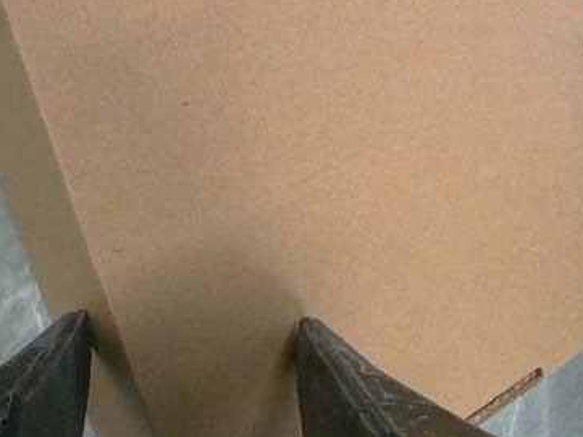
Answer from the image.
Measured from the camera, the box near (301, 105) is 0.155 m away.
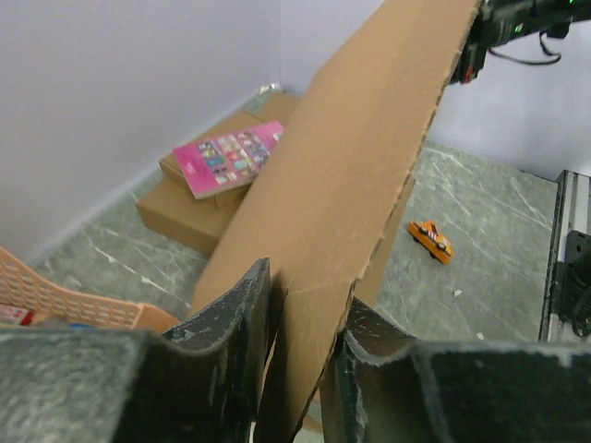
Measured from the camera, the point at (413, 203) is 0.680 m away.
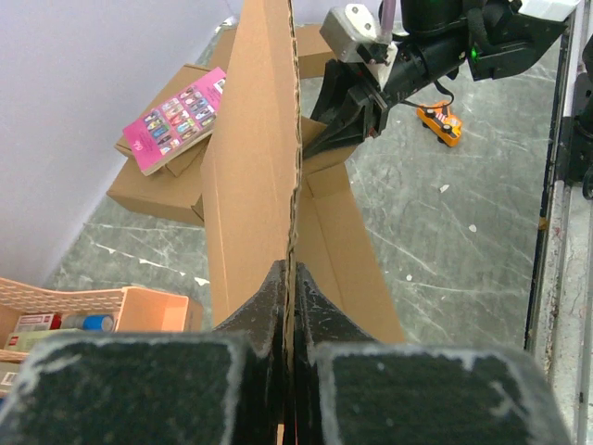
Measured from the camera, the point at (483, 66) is 0.359 m away.
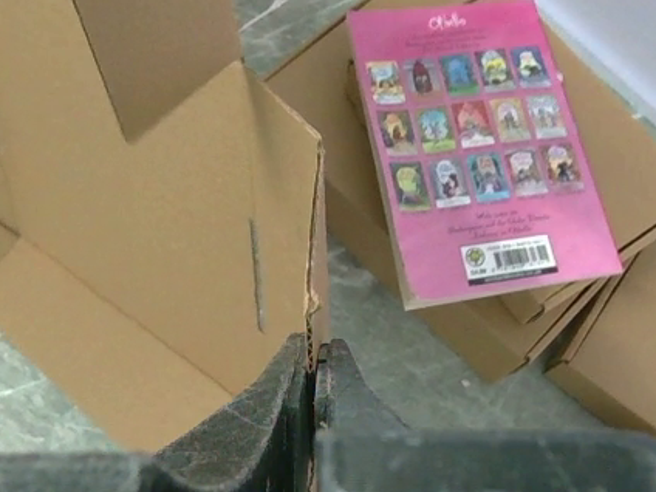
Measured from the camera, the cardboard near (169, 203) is 0.264 m away.
